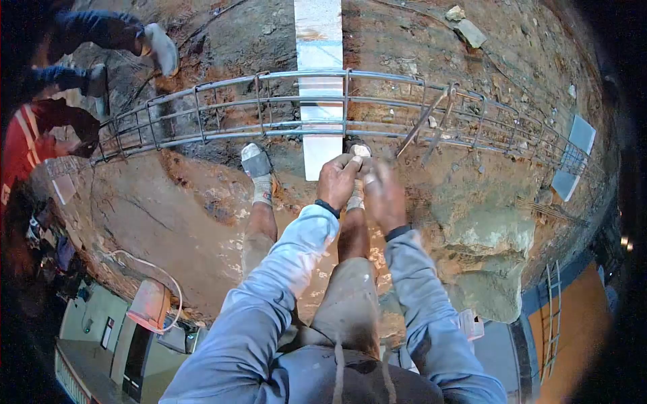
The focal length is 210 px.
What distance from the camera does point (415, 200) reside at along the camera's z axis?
0.851 m

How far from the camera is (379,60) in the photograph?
0.537 meters

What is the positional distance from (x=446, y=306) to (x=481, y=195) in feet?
2.631

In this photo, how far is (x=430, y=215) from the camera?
0.854m

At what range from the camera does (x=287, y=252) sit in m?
0.315

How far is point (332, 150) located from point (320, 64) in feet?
0.722

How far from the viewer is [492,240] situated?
753 millimetres

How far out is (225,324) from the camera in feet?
0.705

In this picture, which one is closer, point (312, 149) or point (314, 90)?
point (314, 90)

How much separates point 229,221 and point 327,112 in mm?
814

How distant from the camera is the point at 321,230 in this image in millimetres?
342

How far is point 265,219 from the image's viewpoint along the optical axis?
0.659 meters

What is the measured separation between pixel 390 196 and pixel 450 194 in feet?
2.131

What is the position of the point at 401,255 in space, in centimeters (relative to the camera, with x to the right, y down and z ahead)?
(14.7, 10.2, 33.3)

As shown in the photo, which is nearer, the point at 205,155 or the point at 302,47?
the point at 302,47

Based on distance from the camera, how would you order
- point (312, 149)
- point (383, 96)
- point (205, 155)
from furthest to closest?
1. point (205, 155)
2. point (383, 96)
3. point (312, 149)

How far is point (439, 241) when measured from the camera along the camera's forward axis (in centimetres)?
88.7

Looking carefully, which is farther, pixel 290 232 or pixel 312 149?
pixel 312 149

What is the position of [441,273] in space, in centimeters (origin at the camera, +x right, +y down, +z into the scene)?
(88.2, 55.0, 121.9)

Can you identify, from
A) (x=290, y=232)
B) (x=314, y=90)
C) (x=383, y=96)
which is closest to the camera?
(x=290, y=232)

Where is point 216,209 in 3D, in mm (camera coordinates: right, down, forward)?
(-512, 64, 961)

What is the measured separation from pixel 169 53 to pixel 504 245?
181.2cm

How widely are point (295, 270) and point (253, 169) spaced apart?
20.60 inches
